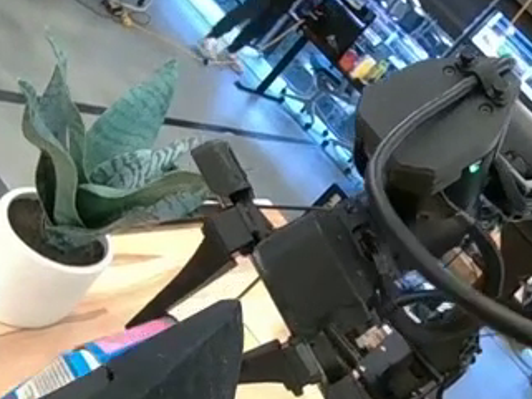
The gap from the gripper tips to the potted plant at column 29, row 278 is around 15.7 inches.
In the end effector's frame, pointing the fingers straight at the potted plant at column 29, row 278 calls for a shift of 10.0 inches to the left and 4.9 inches down.
